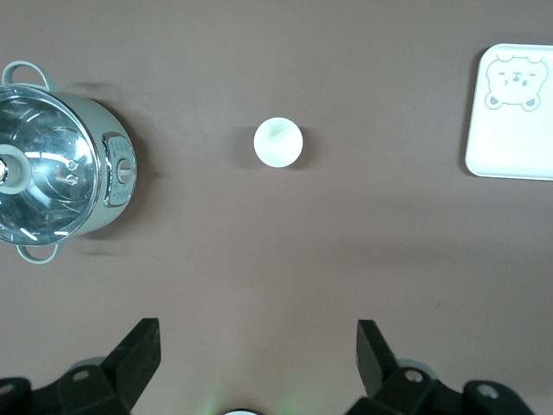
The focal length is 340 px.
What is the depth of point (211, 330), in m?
0.68
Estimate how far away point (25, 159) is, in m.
0.47
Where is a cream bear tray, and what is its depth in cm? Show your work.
Pixel: (510, 144)
Endpoints: (509, 44), (509, 177)
Size in the image = 177 - 44 = 133 px
Physical size ≈ 22.4 cm
Depth = focal length · physical size / size in the image = 340 · 22.4 / 133 = 57.3 cm
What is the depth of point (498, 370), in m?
0.66
